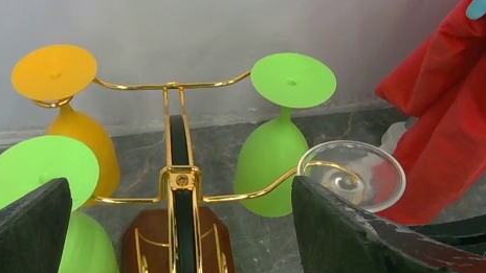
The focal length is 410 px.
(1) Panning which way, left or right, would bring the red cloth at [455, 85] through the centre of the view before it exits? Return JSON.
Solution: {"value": "right"}
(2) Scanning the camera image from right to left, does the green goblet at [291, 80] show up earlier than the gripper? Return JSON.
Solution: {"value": "yes"}
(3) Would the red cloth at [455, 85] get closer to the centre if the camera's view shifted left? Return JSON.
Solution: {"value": "no"}
